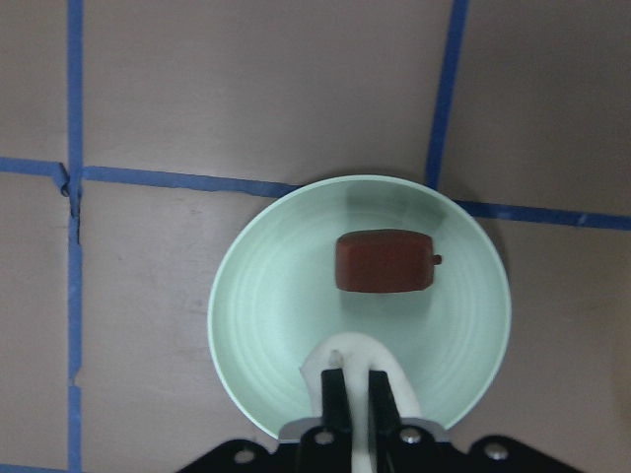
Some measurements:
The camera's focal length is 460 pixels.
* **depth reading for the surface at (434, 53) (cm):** 28.8
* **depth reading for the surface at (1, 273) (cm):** 32.0
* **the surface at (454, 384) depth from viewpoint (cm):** 32.2
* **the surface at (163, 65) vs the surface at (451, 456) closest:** surface at (451, 456)
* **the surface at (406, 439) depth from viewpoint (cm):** 11.2
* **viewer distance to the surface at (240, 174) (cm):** 30.5
